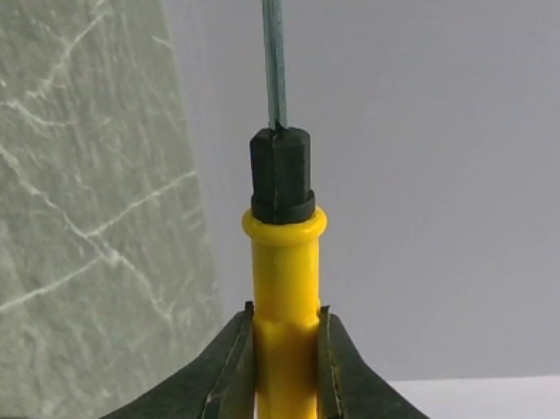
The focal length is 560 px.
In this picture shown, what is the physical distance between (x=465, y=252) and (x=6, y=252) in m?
0.582

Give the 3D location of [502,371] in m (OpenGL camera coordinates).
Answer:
(0.333, -0.242, -0.802)

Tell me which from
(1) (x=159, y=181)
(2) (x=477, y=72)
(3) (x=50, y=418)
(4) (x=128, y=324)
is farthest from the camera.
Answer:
(2) (x=477, y=72)

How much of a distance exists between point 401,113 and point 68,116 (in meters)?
0.403

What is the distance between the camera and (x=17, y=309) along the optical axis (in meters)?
0.306

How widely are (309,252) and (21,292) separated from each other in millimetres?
244

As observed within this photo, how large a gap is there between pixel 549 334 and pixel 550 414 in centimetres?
11.0

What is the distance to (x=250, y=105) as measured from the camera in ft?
2.252

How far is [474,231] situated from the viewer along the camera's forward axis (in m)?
0.715

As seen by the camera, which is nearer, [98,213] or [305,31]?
[98,213]

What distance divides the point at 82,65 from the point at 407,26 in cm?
36.5

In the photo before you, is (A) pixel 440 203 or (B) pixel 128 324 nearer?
(B) pixel 128 324

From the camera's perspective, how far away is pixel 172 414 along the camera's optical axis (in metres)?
0.079

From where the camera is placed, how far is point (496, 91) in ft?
2.092

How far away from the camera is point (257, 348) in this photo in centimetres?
12.8

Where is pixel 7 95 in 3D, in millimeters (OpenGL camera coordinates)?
(-149, 62, -317)

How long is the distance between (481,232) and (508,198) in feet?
0.184

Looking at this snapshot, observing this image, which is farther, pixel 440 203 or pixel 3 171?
pixel 440 203

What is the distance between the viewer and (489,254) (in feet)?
2.379

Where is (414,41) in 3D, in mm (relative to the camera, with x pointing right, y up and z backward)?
(150, 186, -629)

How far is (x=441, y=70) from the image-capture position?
0.637 metres

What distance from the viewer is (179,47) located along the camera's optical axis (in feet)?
2.157

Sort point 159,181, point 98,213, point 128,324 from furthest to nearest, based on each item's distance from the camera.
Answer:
point 159,181 > point 128,324 > point 98,213
